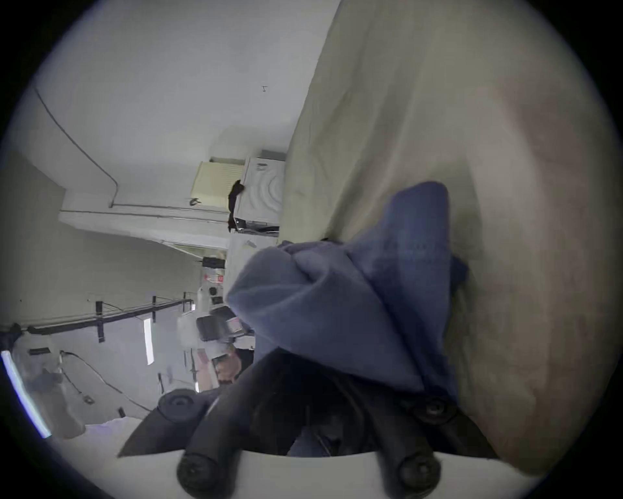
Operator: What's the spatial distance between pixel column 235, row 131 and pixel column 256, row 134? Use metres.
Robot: around 0.18 m
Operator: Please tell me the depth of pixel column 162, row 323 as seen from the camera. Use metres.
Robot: around 3.44 m
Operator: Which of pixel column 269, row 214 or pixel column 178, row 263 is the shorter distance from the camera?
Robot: pixel column 269, row 214
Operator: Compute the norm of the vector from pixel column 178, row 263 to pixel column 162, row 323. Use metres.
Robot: around 1.86 m
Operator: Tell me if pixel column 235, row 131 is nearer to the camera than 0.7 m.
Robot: nope
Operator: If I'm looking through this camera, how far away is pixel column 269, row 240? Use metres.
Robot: around 1.26 m
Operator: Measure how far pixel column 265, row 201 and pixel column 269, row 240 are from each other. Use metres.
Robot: around 0.29 m
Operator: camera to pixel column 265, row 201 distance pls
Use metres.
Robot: around 1.30 m
